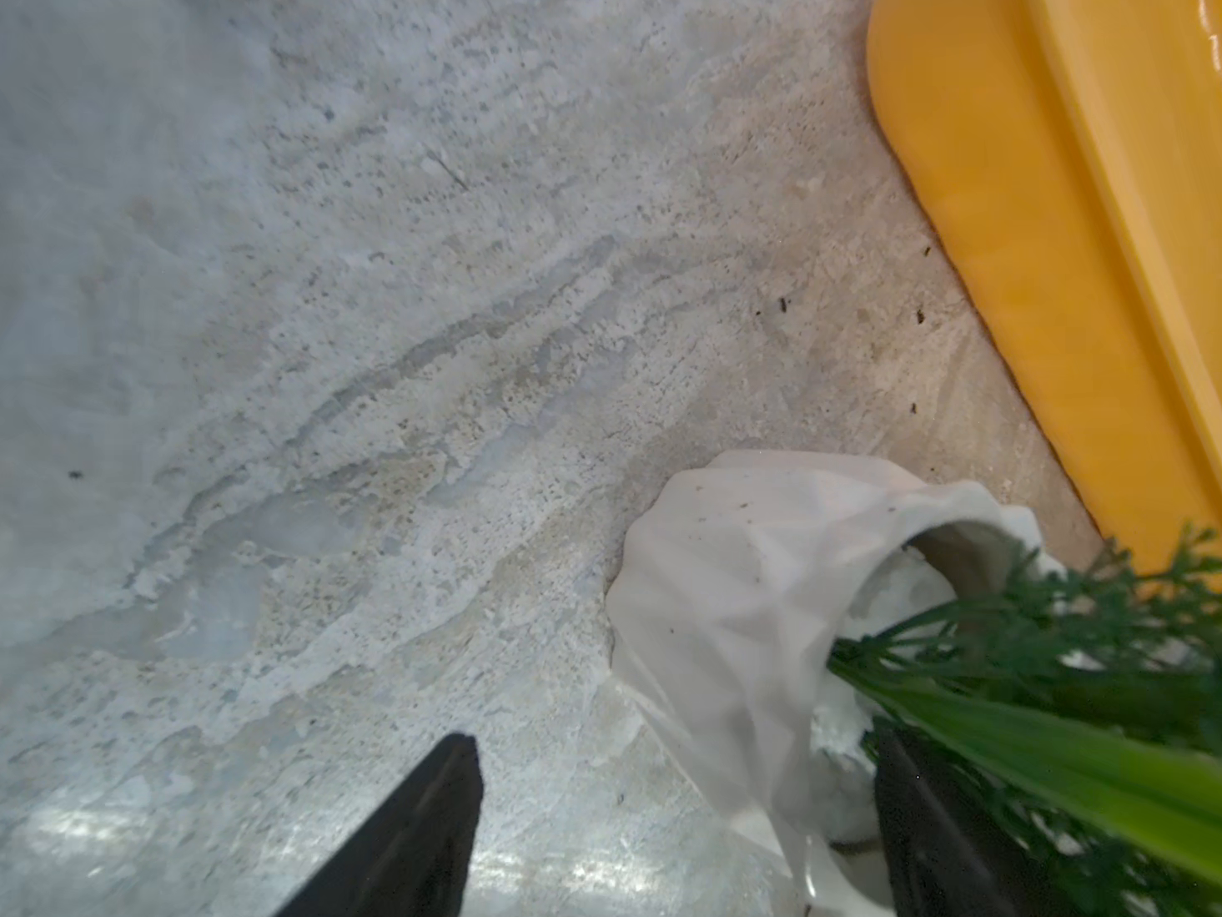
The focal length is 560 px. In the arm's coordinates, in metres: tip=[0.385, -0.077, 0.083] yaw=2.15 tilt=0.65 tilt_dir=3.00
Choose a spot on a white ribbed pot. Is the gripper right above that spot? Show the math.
White ribbed pot: pixel (750, 586)
Where the gripper would land: (574, 632)
Offset right in the picture: about 0.017 m
Offset up in the picture: about 0.024 m
Picture right, in the arm's axes = (cos(yaw), sin(yaw)) = (cos(2.15), sin(2.15)) = (-0.547, 0.837)
Picture up, in the arm's axes = (-sin(yaw), cos(yaw)) = (-0.837, -0.547)
Move = offset right * picture right + offset up * picture up = 0.017 * (-0.547, 0.837) + 0.024 * (-0.837, -0.547) = (-0.029, 0.001) m
Target = tip + move = (0.385, -0.077) + (-0.029, 0.001) = (0.356, -0.076) m
Distance to move = sqrt((-0.029)^2 + 0.001^2) = 0.029 m
Lined up (within 0.02 m)? 0.029 >= 0.02, so no
